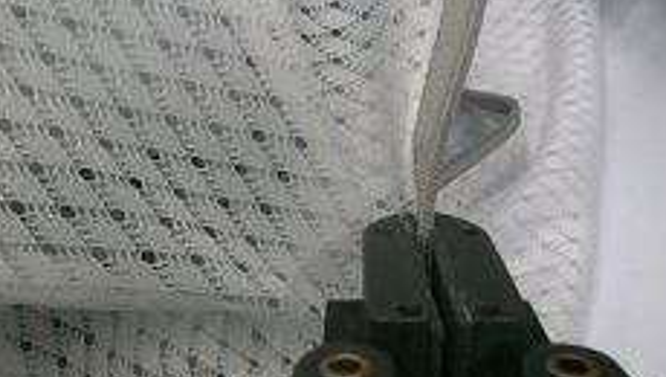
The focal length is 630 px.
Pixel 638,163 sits 18 cm from the camera.
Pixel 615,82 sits 20 cm from the camera.
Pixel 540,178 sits 17 cm from the camera.
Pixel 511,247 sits 16 cm from the camera.
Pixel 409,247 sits 10 cm from the camera.
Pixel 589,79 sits 20 cm from the camera.
